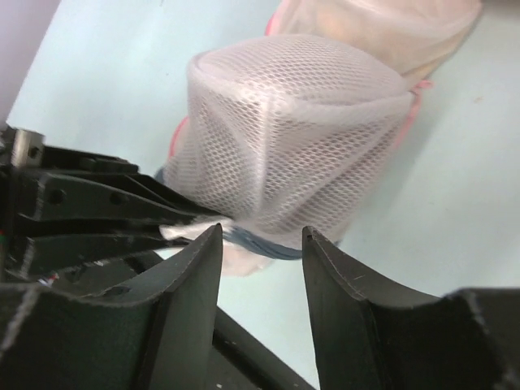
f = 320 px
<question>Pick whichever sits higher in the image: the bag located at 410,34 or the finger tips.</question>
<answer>The bag located at 410,34.</answer>
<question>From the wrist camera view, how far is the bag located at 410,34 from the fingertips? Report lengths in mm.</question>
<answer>220 millimetres.</answer>
